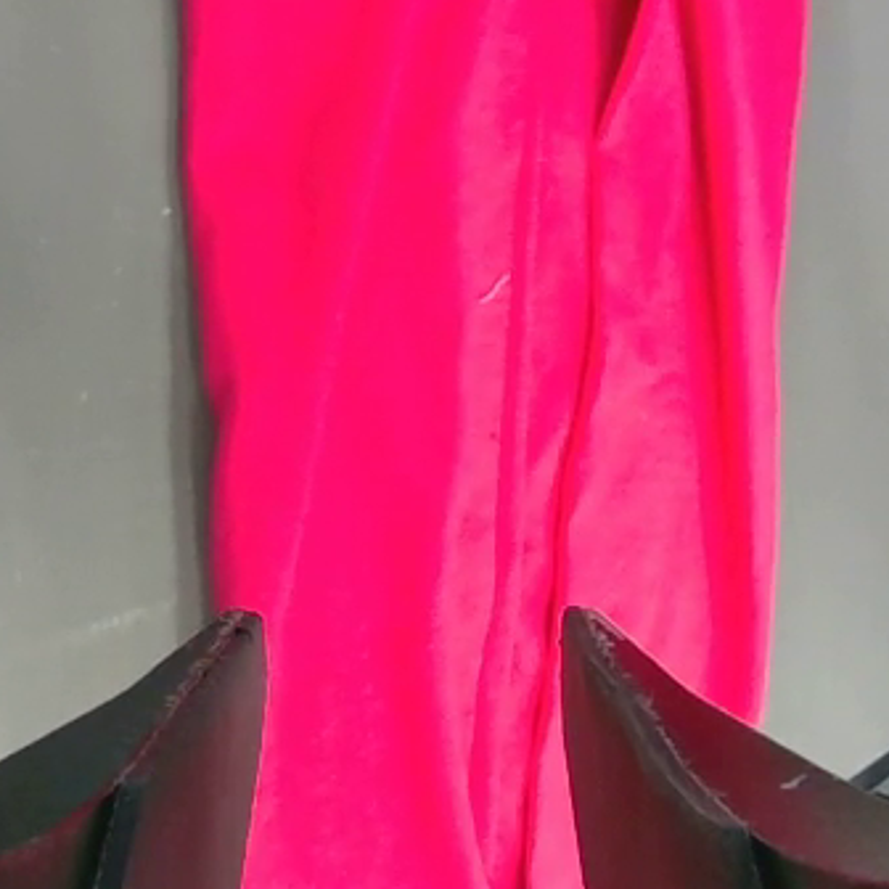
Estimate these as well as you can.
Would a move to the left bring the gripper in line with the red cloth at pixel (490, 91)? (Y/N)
N.
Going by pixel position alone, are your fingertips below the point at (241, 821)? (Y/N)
N.
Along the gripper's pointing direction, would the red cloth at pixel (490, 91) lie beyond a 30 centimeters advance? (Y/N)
N.
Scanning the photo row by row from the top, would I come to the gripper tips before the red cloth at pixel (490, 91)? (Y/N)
N.
